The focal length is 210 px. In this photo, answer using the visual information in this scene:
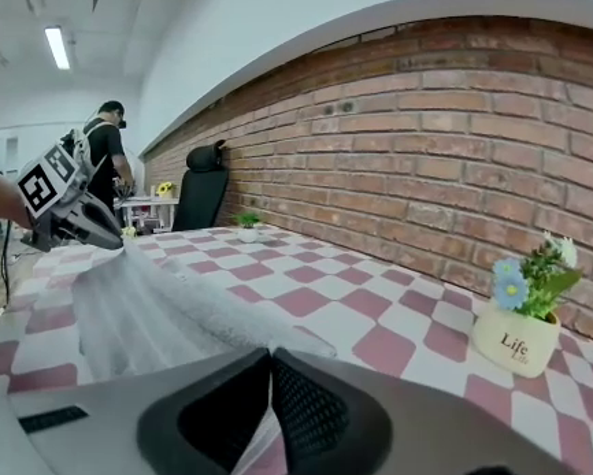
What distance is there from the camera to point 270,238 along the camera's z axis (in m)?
0.681

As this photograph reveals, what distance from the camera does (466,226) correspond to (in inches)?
16.64

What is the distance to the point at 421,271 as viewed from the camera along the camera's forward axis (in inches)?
19.90

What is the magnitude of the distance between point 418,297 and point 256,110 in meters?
1.000

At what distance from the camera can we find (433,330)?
0.271 metres

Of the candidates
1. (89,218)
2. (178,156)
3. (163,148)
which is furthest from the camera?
(163,148)

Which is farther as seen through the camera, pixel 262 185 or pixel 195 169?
pixel 195 169

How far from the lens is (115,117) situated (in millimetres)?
1171

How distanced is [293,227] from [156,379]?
76.4 cm

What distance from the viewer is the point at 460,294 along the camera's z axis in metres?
0.396

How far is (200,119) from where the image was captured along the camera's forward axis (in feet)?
4.468

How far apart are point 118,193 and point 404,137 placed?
6.350 feet

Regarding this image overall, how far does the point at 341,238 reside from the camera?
66.9 centimetres

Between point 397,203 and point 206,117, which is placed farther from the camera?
point 206,117

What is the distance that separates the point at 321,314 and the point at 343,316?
3.3 centimetres

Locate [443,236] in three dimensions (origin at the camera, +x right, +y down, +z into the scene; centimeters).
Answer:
(36.4, -0.7, 46.2)

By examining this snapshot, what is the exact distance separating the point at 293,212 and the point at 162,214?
1415mm

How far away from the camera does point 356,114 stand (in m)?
0.582

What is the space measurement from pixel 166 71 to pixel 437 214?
2674 mm

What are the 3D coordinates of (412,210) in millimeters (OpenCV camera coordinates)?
(306, -74, 510)

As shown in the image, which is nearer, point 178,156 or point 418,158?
point 418,158

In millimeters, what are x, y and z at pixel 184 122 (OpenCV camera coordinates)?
(-963, -1030, 1534)

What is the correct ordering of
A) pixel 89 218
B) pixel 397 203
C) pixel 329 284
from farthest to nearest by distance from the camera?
1. pixel 397 203
2. pixel 329 284
3. pixel 89 218
